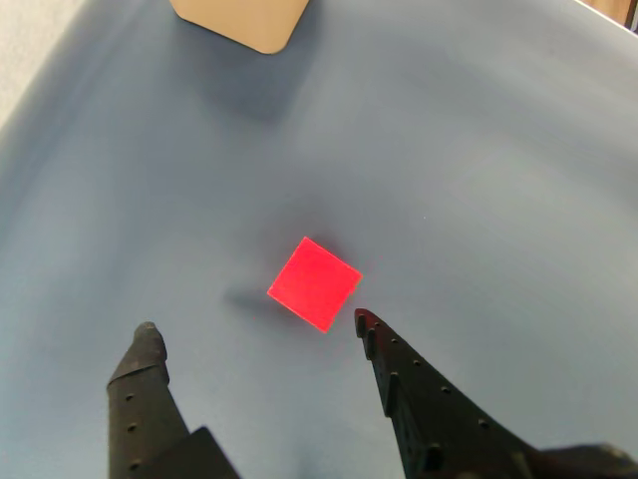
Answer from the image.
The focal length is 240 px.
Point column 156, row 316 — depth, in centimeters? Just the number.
14.6
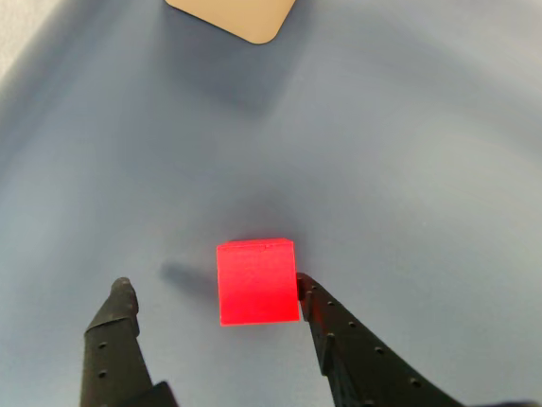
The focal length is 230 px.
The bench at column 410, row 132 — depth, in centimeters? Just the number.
15.6
